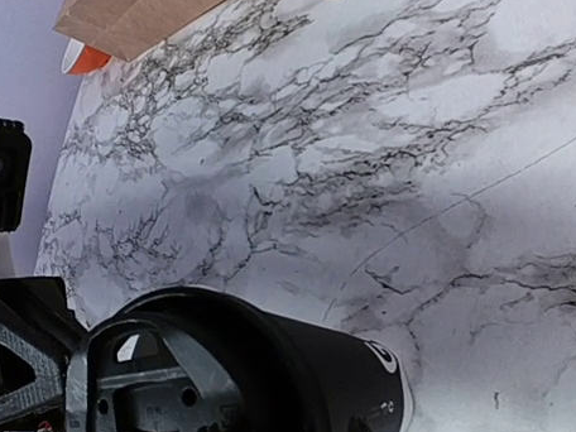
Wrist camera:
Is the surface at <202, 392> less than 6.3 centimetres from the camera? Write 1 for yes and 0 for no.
0
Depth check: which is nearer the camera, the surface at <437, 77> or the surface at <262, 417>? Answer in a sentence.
Comparing the surface at <437, 77> with the surface at <262, 417>, the nearer to the camera is the surface at <262, 417>.
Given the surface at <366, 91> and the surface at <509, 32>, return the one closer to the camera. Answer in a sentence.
Between the surface at <366, 91> and the surface at <509, 32>, the one that comes first in depth is the surface at <509, 32>.
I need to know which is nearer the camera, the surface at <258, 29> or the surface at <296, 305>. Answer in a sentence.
Looking at the surface at <258, 29> and the surface at <296, 305>, what sits nearer the lens is the surface at <296, 305>.
